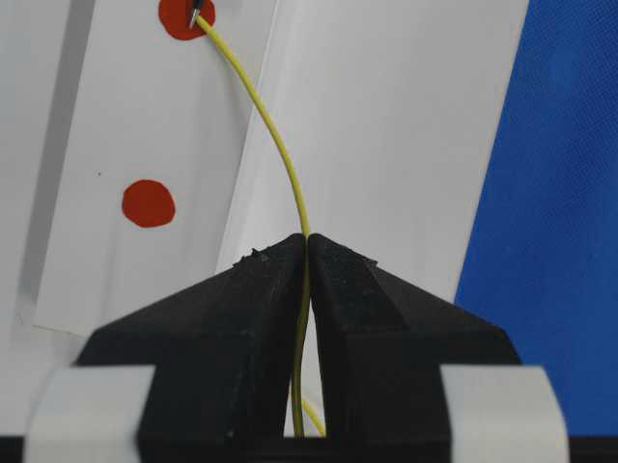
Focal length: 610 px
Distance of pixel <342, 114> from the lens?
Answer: 0.221m
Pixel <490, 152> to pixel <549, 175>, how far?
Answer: 0.027m
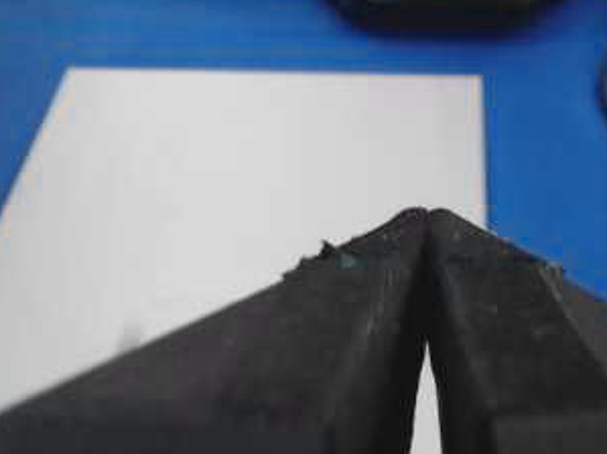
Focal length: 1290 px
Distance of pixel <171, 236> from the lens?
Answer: 0.576m
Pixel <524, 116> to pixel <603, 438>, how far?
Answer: 0.569m
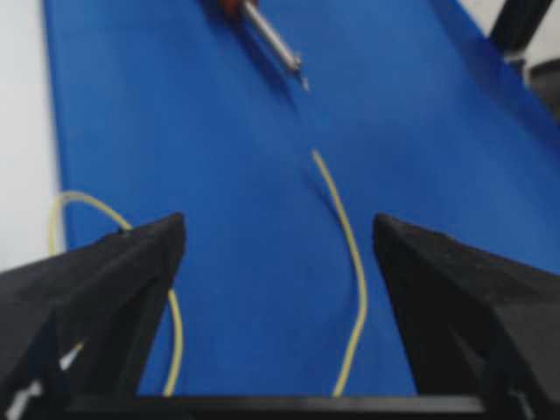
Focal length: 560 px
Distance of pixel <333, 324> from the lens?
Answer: 0.275m
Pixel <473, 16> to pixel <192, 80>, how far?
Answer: 0.245m
